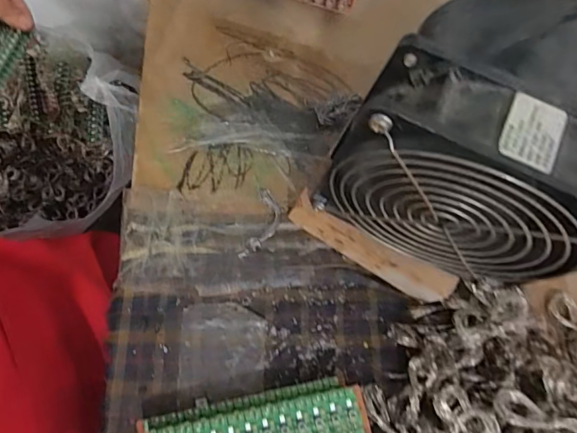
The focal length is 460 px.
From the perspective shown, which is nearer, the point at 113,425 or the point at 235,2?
the point at 113,425

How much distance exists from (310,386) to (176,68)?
0.252 meters

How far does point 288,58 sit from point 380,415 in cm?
26.7

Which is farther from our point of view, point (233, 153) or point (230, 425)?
point (233, 153)

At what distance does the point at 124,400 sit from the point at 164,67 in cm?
24.4

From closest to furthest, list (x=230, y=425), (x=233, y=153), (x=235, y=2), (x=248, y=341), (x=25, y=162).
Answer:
(x=230, y=425)
(x=248, y=341)
(x=233, y=153)
(x=235, y=2)
(x=25, y=162)

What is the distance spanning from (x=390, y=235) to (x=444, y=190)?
0.221 feet

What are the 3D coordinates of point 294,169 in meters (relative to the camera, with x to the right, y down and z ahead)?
(0.002, -0.036, 0.345)

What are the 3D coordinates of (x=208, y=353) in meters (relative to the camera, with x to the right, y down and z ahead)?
(-0.053, 0.088, 0.294)

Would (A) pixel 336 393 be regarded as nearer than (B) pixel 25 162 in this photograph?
Yes

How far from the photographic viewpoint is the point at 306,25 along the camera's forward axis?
381mm

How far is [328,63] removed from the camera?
38.0 centimetres

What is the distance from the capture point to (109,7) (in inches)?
24.10

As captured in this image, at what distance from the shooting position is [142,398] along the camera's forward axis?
278mm

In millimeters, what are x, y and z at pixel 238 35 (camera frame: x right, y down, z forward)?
(-43, -150, 368)

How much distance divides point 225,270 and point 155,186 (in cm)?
7.9

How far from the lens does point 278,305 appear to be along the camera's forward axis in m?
0.310

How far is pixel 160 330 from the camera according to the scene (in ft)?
0.953

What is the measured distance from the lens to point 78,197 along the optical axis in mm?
613

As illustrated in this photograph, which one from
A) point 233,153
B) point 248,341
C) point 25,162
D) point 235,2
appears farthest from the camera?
point 25,162

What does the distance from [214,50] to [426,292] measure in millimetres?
239

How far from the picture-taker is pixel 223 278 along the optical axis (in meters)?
0.306

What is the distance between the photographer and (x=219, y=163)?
334 millimetres
